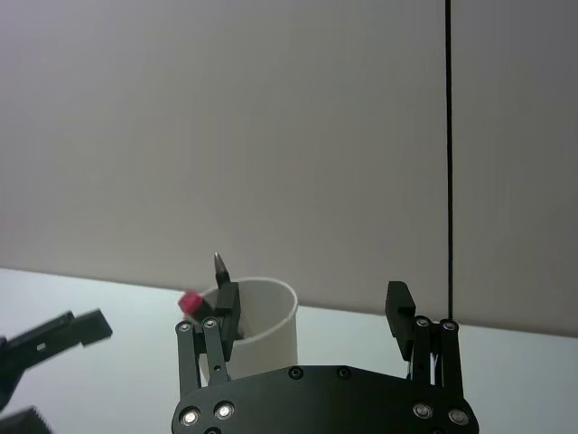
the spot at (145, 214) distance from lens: 52.4 centimetres
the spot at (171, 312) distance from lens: 49.2 centimetres
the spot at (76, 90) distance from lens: 49.2 centimetres
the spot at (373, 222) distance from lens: 39.2 centimetres
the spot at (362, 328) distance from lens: 40.6 centimetres
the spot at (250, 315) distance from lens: 31.1 centimetres
